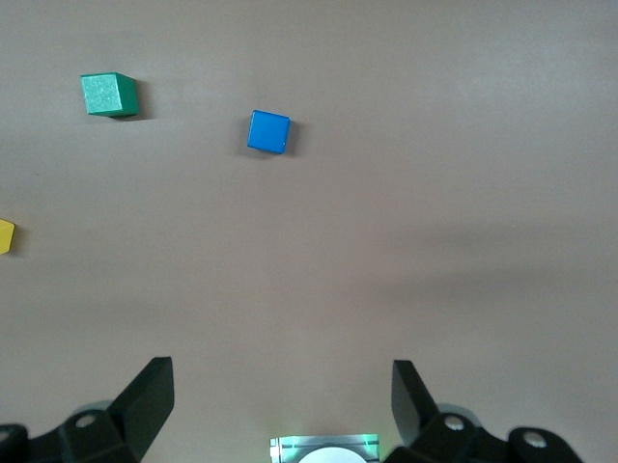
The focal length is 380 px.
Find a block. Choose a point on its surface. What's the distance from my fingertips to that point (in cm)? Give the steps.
Where the fingertips would meet: pixel (286, 368), depth ≈ 16.4 cm
Block: pixel (110, 95), depth ≈ 48.7 cm
Forward = object depth - fingertip depth = 48.7 - 16.4 = 32.3 cm
Right of the fingertips ≈ -25.3 cm
Down from the fingertips ≈ -24.0 cm
Total distance = √(forward² + right² + down²) = √(32.3² + (-25.3)² + (-24.0)²) = 47.5 cm
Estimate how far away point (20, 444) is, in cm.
9.8
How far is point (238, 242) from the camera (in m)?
0.58
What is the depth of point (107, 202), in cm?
56.9
